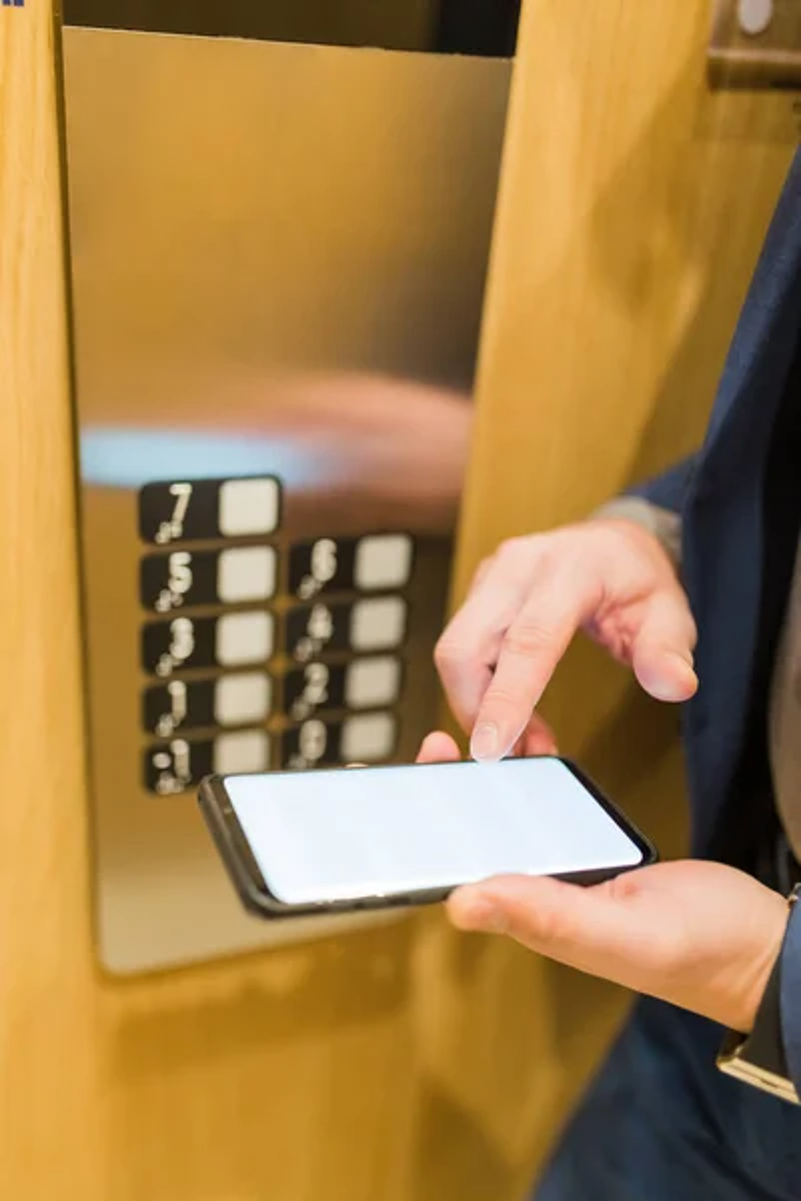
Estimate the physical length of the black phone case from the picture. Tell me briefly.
around 14.9 cm

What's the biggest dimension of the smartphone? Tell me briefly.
Probably 15.2 cm.

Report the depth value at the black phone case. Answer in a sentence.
It's roughly 65.5 cm from the lens.

